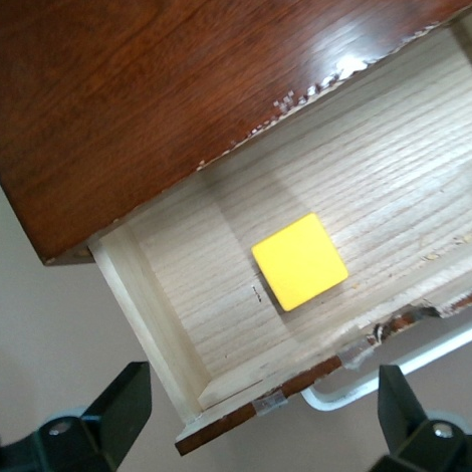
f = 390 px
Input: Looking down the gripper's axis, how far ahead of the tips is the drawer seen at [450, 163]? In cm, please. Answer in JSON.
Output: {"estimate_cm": 14.1}
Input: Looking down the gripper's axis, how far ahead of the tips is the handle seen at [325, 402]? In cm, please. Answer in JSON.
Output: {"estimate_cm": 10.0}
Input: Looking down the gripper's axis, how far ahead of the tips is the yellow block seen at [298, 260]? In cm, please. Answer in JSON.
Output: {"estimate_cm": 9.6}
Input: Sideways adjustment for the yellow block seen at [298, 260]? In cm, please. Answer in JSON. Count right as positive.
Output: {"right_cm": 1.5}
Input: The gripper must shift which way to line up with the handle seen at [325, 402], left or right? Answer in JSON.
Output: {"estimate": "right"}
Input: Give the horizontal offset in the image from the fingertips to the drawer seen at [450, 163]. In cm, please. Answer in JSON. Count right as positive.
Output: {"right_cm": 13.1}
